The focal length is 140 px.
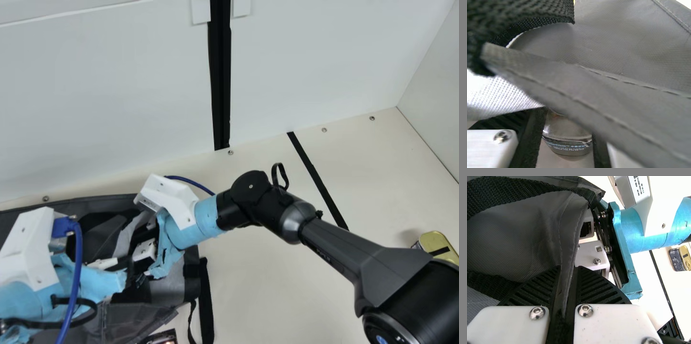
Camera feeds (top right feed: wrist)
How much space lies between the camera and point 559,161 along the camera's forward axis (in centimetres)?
22.1
